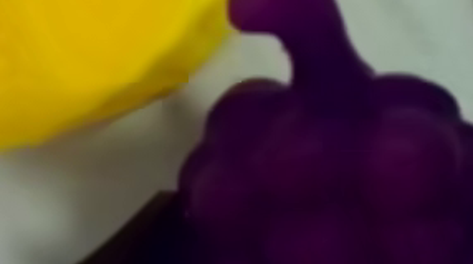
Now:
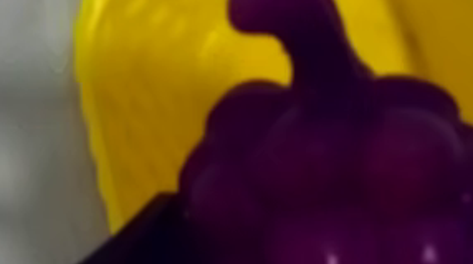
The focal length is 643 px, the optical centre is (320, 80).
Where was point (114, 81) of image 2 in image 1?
out of view
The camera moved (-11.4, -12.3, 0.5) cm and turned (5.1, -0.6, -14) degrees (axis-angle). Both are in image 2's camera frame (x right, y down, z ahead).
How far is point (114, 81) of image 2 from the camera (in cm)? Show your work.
Same point in image 1: out of view, so can't triangulate
Depth ≈ 28.9 cm
